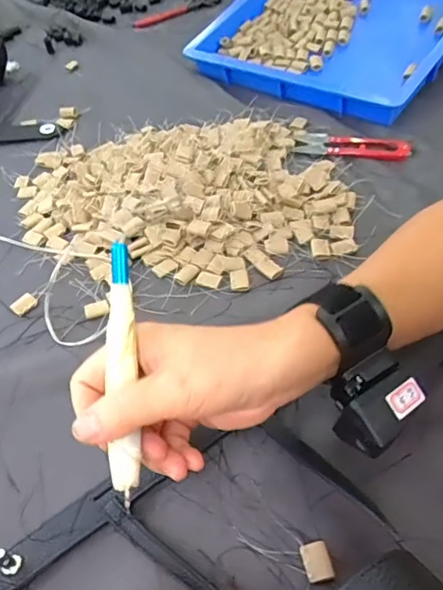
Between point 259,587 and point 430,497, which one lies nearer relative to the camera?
point 259,587

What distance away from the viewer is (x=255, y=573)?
0.895 ft

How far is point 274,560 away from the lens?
0.909ft

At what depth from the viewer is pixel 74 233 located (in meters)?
0.459

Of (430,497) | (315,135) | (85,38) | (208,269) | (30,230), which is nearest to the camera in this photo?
(430,497)

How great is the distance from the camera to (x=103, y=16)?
2.668 ft

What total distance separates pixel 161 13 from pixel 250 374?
72.0 cm

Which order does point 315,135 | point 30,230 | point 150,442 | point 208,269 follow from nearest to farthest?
point 150,442 < point 208,269 < point 30,230 < point 315,135

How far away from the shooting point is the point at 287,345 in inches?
10.56

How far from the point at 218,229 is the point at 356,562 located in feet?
0.909

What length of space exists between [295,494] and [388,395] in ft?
0.272

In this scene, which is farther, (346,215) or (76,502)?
(346,215)

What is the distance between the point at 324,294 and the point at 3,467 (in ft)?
0.782

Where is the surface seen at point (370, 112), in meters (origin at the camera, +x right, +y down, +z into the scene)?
(0.154, -0.188, 0.548)

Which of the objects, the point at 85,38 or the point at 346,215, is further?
the point at 85,38

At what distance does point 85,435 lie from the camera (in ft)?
0.793

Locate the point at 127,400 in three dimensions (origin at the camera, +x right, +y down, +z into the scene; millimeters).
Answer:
(-47, 53, 243)

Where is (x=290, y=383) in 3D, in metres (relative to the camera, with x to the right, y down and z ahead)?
(0.037, 0.048, 0.269)

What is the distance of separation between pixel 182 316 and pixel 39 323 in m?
0.117

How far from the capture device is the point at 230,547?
0.927ft

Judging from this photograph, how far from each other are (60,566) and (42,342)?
0.557 ft

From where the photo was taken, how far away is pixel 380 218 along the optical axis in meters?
0.448

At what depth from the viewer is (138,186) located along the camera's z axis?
473mm
